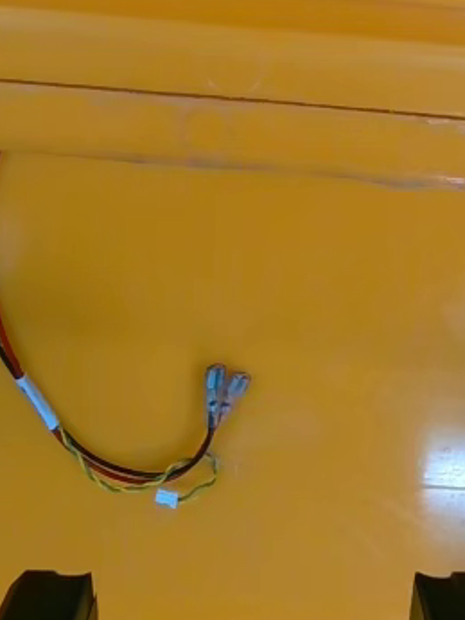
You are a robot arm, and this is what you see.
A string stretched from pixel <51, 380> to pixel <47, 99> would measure 132 mm.
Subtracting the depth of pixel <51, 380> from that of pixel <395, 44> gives -115 mm.
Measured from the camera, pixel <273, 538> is 291 mm away.
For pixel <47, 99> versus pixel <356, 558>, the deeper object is pixel <356, 558>.
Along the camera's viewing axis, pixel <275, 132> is 152 mm out.
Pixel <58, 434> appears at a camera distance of 269 mm.
